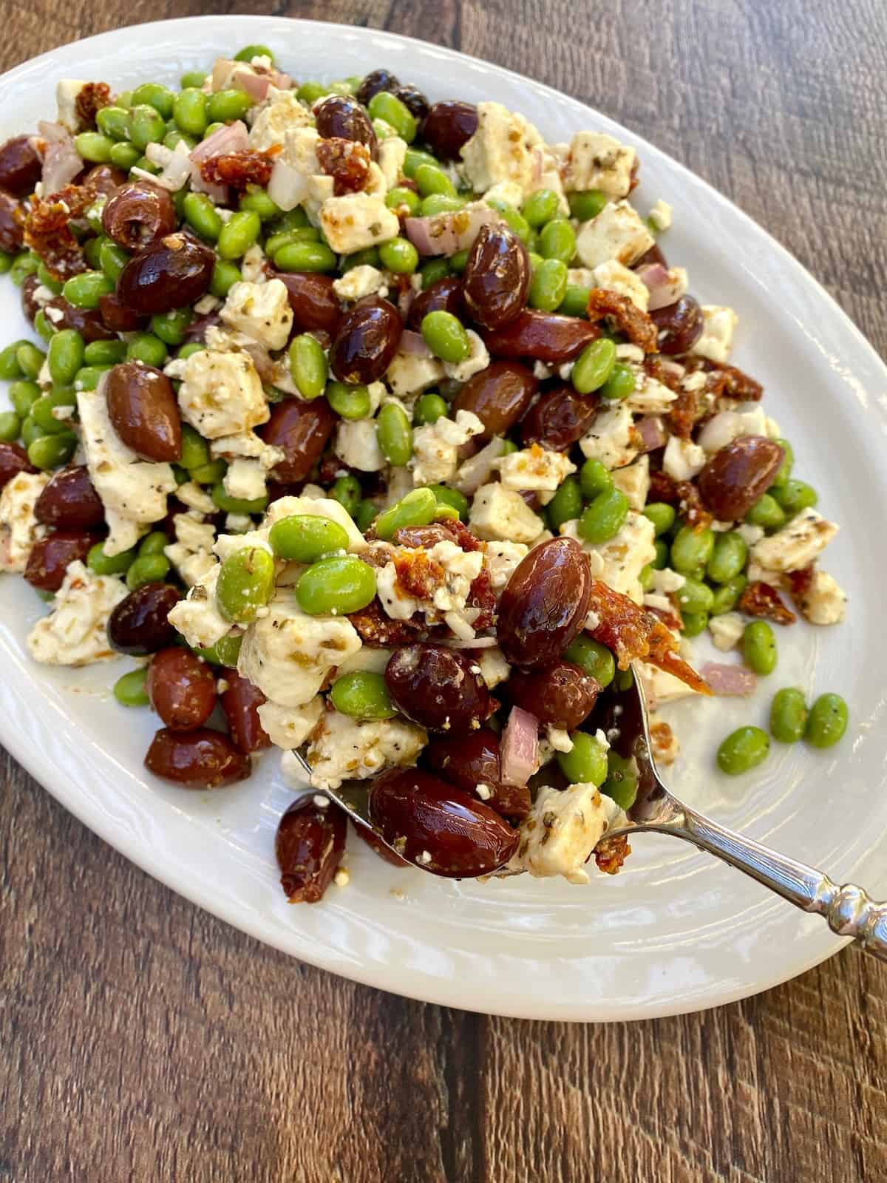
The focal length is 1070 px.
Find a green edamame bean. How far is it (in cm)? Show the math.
Location: (245, 583)
Opposite edges: (232, 622), (258, 547)
Size in pixels = √((258 - 232)² + (622 - 547)²) = 79 px
Real size ≈ 1.3 cm
Depth = focal length · real size / size in pixels = 1070 · 1.3 / 79 = 17.6 cm
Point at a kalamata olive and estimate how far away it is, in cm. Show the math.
Location: (439, 825)
Opposite edges: (370, 790), (508, 861)
Size in pixels = √((508 - 370)² + (861 - 790)²) = 155 px
Real size ≈ 2.6 cm
Depth = focal length · real size / size in pixels = 1070 · 2.6 / 155 = 17.9 cm
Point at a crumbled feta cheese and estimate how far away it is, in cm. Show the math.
Location: (567, 831)
Opposite edges: (525, 869), (605, 796)
Size in pixels = √((605 - 525)² + (869 - 796)²) = 108 px
Real size ≈ 1.9 cm
Depth = focal length · real size / size in pixels = 1070 · 1.9 / 108 = 18.8 cm
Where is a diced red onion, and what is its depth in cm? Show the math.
Location: (520, 747)
Opposite edges: (516, 784), (523, 710)
Size in pixels = √((523 - 516)² + (784 - 710)²) = 74 px
Real size ≈ 1.3 cm
Depth = focal length · real size / size in pixels = 1070 · 1.3 / 74 = 18.8 cm
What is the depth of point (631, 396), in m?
0.232
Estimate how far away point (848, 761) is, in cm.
23.5
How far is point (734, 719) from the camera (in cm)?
24.0
